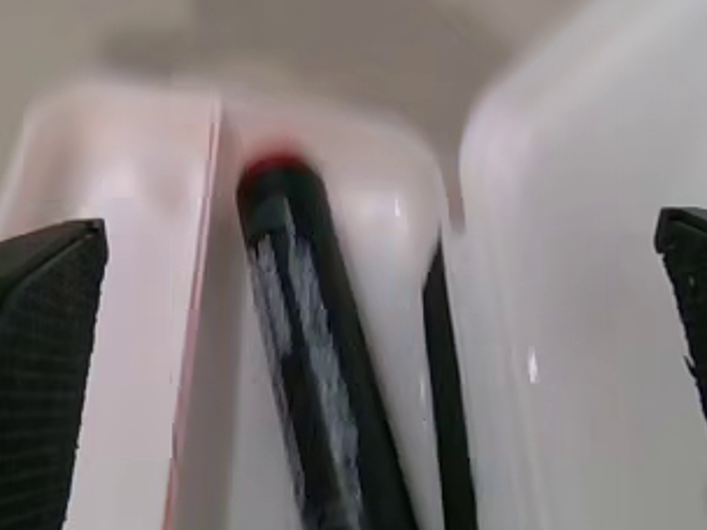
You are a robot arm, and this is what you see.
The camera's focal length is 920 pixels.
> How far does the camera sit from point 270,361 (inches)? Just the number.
7.2
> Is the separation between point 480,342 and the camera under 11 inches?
Yes
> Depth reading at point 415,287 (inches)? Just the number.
8.4
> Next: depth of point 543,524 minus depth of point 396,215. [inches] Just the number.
-2.5
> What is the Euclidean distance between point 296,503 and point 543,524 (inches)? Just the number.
1.8
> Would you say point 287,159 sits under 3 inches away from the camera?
No
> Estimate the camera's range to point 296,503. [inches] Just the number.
6.9
